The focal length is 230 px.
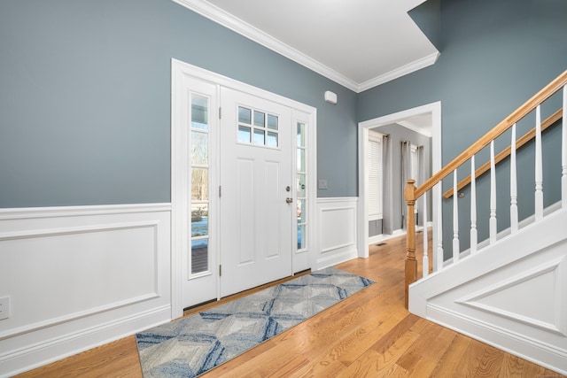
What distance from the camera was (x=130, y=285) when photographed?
64.9 inches

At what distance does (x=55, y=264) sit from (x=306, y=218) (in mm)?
2239

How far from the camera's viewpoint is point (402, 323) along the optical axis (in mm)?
1772

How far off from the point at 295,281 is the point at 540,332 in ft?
6.07

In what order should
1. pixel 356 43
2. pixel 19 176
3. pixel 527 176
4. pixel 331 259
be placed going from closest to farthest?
pixel 19 176 < pixel 527 176 < pixel 356 43 < pixel 331 259

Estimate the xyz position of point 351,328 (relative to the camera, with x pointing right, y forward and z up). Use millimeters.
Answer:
(506, 1710, -1045)

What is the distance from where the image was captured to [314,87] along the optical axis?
9.69 ft

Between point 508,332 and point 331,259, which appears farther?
point 331,259

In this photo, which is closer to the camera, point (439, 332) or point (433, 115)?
point (439, 332)

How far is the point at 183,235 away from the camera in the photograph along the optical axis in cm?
188

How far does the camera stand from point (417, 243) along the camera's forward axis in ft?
14.4

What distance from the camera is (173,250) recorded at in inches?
71.8

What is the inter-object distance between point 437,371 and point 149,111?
253cm

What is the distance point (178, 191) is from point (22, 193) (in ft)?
2.76

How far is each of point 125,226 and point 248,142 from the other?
4.17 ft

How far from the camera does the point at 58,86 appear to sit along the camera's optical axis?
141cm

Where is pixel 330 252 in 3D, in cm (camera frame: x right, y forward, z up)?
(63, 311, -87)

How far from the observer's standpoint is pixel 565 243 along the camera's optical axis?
128 centimetres

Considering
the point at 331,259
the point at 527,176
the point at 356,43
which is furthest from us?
the point at 331,259

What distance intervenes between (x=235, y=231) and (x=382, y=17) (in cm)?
247

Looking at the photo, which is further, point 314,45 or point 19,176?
point 314,45

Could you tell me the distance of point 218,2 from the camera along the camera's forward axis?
1976 mm

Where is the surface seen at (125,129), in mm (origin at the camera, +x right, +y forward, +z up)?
(-1126, 1631, 423)
